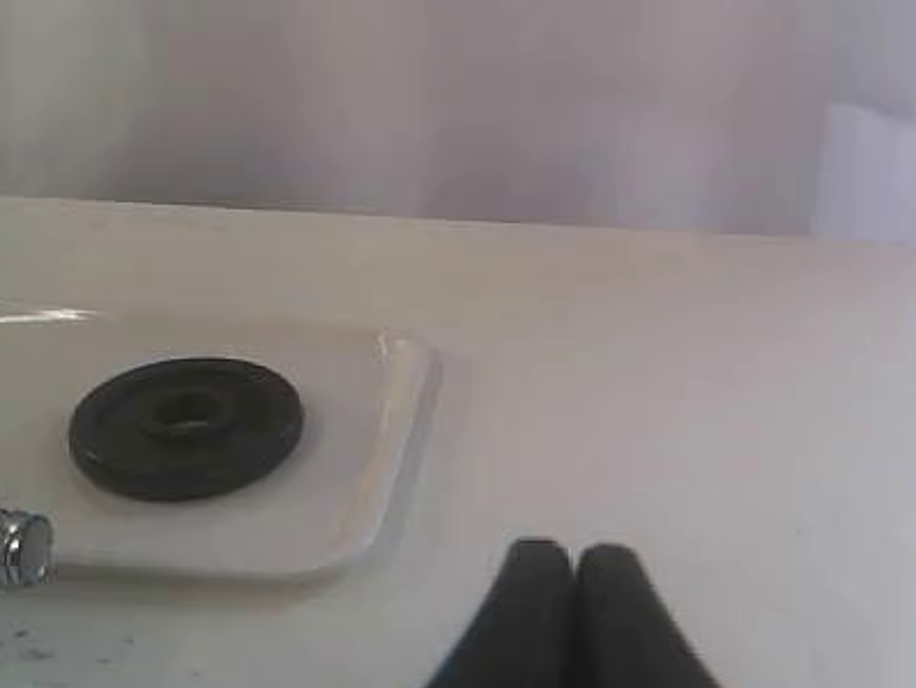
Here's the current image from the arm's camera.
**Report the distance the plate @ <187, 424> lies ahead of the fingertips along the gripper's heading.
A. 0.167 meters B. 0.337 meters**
B.

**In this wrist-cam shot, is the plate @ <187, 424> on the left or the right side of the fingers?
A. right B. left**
B.

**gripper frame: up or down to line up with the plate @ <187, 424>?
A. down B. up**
A.

